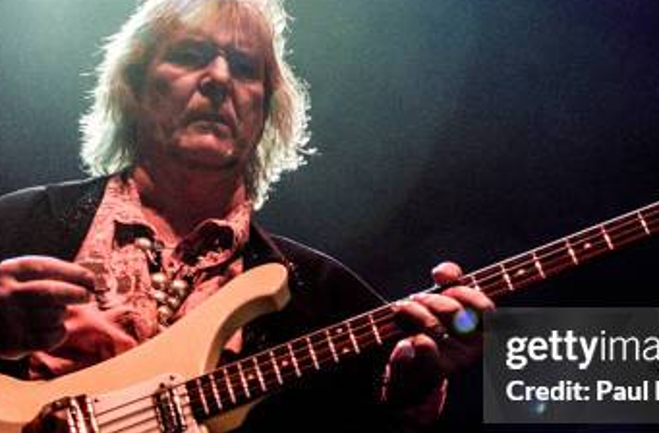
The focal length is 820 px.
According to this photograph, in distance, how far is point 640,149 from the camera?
8.66 feet

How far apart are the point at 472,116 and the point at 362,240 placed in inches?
21.9

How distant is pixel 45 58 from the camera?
2811 mm

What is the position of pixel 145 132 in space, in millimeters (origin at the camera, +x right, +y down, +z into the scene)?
(-530, -243, 2422)

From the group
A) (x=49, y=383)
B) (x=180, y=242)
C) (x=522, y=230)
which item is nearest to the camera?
(x=49, y=383)

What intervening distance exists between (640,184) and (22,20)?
212 cm

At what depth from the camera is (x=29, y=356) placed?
2002mm

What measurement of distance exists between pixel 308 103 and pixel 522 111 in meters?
0.72

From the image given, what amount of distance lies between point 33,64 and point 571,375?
199 cm

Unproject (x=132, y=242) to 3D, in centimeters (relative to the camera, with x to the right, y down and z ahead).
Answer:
(-51, 7, 215)

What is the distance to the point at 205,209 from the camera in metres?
2.30

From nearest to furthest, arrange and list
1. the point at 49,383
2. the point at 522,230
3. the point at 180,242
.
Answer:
the point at 49,383 → the point at 180,242 → the point at 522,230

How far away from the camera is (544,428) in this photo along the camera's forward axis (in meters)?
2.42

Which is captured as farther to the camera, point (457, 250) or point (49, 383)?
point (457, 250)

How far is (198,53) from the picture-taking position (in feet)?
7.90

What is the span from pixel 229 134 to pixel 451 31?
36.3 inches

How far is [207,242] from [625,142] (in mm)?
1411

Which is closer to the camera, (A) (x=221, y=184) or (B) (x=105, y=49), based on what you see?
(A) (x=221, y=184)

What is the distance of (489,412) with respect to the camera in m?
2.31

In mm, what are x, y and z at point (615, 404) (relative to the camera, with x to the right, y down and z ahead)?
(812, 535, 2275)

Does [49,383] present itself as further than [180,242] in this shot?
No

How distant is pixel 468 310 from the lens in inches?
74.3

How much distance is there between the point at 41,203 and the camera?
2237 millimetres
